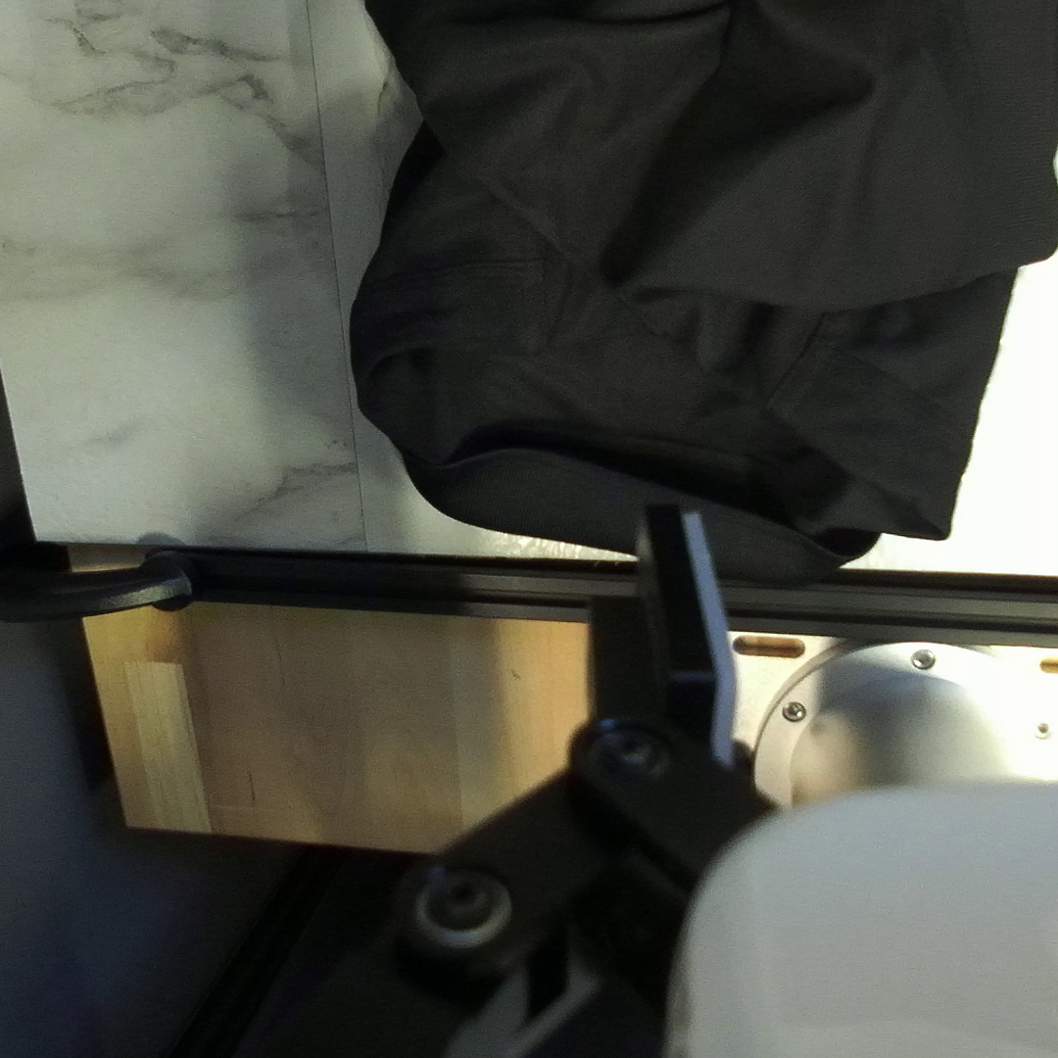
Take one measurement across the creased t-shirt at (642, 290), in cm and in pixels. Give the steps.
Actual span ≈ 21.4 cm
Edge pixels: (360, 290), (1009, 290)
Span in the image = 1009 − 360 = 649 px
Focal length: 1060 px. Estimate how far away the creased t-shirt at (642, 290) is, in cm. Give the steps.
Depth = focal length × actual span ÷ span in the image = 1060 × 21.4 ÷ 649 = 35.0 cm
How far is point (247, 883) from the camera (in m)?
0.772
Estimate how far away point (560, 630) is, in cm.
45.6
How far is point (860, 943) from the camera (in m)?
0.067
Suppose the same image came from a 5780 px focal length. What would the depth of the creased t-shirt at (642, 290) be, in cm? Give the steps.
Depth = focal length × actual span ÷ span in the image = 5780 × 21.4 ÷ 649 = 190.6 cm
